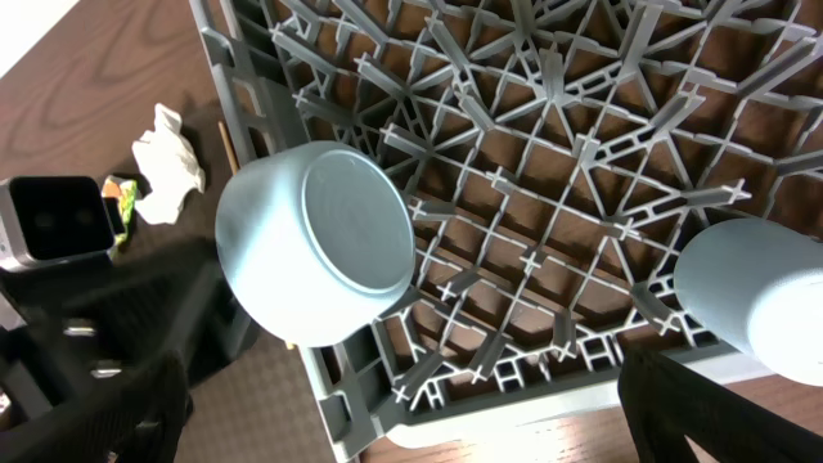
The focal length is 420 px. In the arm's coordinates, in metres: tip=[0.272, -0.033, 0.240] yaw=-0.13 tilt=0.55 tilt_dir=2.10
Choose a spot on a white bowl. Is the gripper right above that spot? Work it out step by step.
White bowl: pixel (313, 226)
Going straight down, the gripper lands at: (520, 275)
Offset right in the picture ≈ -0.076 m
Offset up in the picture ≈ 0.035 m
Picture right, in the arm's axes = (cos(yaw), sin(yaw)) = (cos(-0.13), sin(-0.13)) = (0.992, -0.130)
Picture up, in the arm's axes = (-sin(yaw), cos(yaw)) = (0.130, 0.992)
Move = offset right × picture right + offset up × picture up = -0.076 × (0.992, -0.130) + 0.035 × (0.130, 0.992) = (-0.071, 0.045) m
New position = tip + move = (0.272, -0.033) + (-0.071, 0.045) = (0.201, 0.012) m
Length of the move = √((-0.071)² + 0.045²) = 0.084 m
Lined up (within 0.02 m)? 0.084 ≥ 0.02, so no
